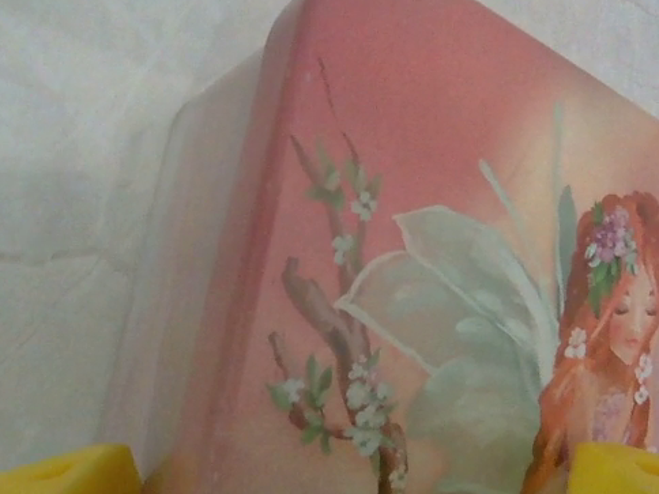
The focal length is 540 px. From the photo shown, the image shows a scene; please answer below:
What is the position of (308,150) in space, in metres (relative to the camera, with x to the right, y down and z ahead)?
(-0.003, -0.014, 0.077)

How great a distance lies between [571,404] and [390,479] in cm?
4.0

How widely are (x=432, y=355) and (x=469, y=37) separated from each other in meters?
0.053

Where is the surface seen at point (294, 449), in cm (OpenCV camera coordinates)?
(-0.5, 2.9, 7.6)

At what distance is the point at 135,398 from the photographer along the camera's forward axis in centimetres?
11.1

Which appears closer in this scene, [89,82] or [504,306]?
[504,306]

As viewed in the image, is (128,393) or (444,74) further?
(128,393)

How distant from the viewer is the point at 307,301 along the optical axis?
0.076 metres

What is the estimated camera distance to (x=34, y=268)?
12.5 cm

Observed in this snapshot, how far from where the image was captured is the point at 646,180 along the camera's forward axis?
105mm

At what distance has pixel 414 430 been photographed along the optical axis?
83 millimetres

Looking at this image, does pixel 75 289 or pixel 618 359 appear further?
pixel 75 289

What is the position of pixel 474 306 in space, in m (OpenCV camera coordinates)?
(0.024, 0.010, 0.088)

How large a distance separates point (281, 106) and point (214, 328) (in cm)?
3.3

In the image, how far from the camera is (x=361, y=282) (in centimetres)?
8.0

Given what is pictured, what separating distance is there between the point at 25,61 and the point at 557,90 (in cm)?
11.3

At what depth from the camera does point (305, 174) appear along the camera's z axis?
7.7cm

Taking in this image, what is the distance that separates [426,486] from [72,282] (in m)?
0.094

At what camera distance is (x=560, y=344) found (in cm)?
9.6

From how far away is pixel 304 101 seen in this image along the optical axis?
0.077 m

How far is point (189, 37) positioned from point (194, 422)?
102 mm
